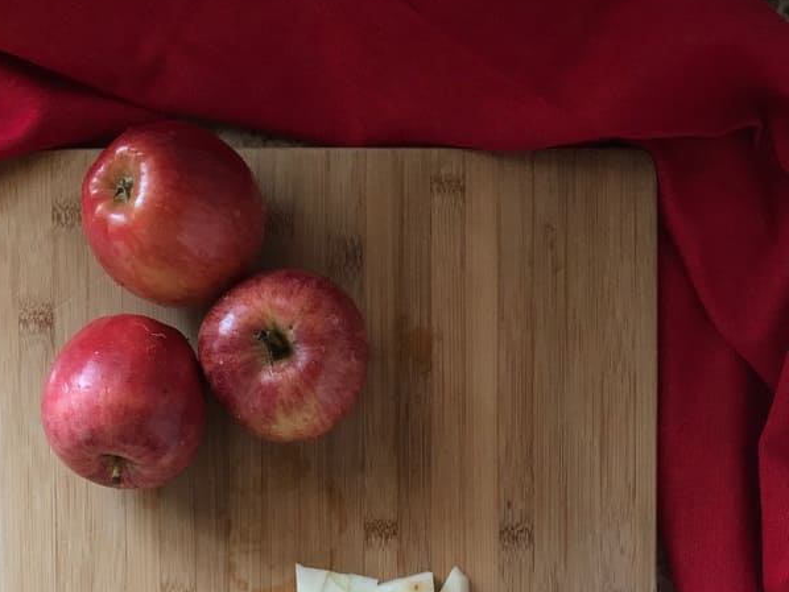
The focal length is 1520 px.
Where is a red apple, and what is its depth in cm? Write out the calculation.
Position in the image: (172, 212)
Endpoints: (111, 144), (232, 280)
Apparent size = √((232 − 111)² + (280 − 144)²) = 182 px
Actual size ≈ 7.8 cm
Depth = focal length × actual size ÷ apparent size = 1520 × 7.8 ÷ 182 = 65.1 cm
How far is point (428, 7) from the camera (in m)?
0.674
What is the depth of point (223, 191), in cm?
64.7
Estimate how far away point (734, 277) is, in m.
0.691
